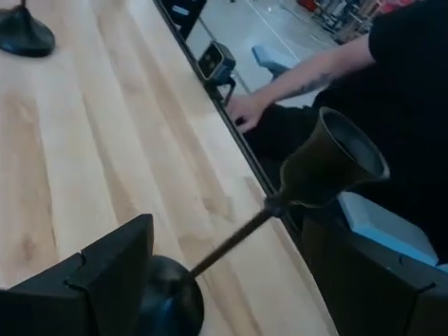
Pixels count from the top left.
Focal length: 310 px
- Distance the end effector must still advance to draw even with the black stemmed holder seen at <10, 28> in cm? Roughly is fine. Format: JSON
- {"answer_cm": 20}
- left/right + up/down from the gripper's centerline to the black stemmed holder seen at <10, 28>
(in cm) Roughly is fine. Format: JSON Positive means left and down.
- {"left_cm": 18, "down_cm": -8}
